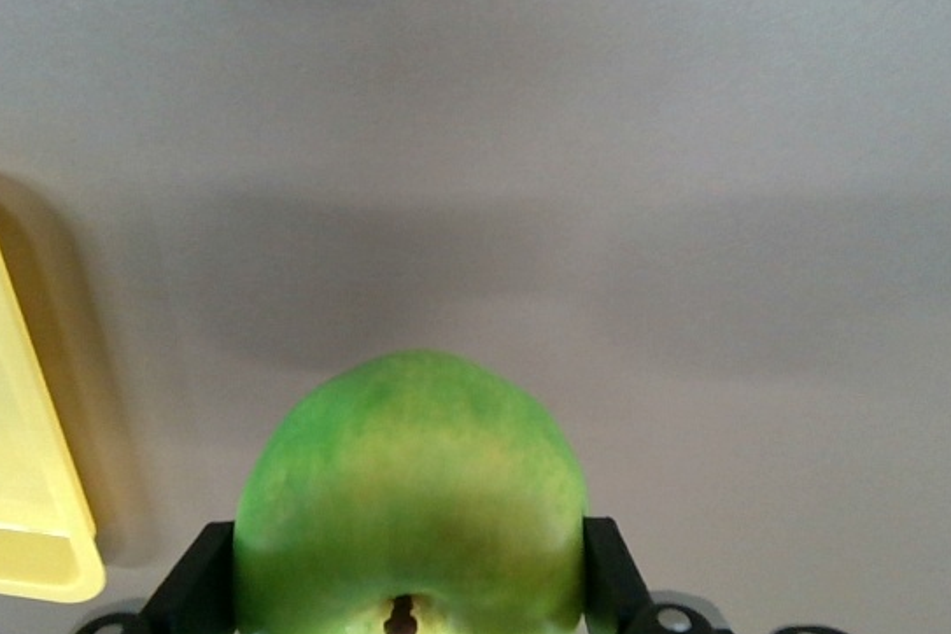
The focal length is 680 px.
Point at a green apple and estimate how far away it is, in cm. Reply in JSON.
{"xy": [410, 535], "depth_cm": 12.6}
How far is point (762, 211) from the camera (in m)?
0.26
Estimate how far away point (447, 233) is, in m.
0.28
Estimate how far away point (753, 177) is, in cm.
25.1
